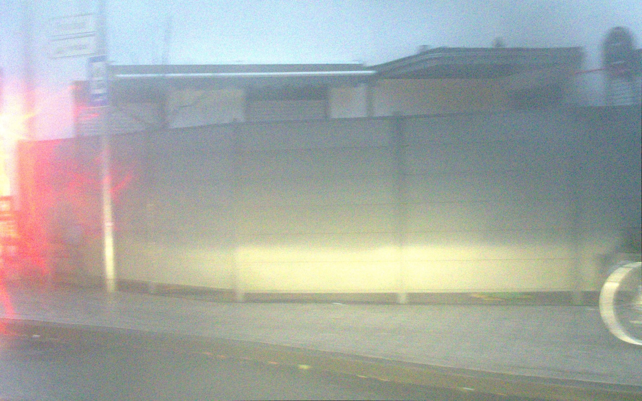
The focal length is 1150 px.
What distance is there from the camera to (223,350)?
1005cm

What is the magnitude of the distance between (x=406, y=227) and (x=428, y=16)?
7.26m

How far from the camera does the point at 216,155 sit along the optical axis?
1293cm

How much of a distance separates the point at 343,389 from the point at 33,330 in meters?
4.32

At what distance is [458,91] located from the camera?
61.3 ft

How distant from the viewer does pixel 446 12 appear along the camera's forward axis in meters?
18.6

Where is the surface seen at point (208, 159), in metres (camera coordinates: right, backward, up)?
(-1.26, -13.07, 0.42)

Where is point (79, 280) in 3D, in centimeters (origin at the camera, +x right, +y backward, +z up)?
(-331, -1580, -116)

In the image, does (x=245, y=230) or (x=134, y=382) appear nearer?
(x=134, y=382)

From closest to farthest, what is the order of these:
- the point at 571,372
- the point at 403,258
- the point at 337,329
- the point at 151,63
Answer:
the point at 571,372, the point at 337,329, the point at 403,258, the point at 151,63

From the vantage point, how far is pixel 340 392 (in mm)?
8578

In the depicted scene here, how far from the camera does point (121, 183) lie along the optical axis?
14.1 meters

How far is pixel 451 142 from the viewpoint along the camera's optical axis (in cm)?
1188

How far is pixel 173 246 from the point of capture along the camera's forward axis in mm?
13648

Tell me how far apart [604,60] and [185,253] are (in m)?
6.51

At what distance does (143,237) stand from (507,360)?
6509 mm

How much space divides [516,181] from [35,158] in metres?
7.84

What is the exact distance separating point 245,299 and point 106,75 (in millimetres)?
3376

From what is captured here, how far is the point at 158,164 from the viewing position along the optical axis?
1370cm

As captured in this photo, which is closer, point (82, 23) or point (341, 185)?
point (341, 185)

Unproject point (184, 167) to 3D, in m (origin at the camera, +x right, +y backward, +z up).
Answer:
(-1.58, -13.50, 0.34)

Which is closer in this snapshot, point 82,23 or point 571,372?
point 571,372

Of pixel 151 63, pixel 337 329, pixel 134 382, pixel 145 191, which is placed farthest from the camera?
pixel 151 63
